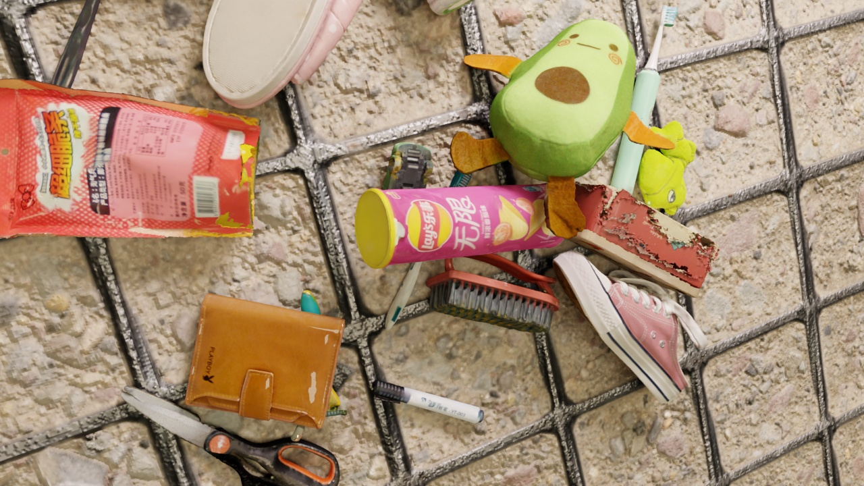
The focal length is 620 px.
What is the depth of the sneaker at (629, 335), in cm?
68.4
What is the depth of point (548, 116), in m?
0.572
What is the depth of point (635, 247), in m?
0.642
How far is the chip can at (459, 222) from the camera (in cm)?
60.0
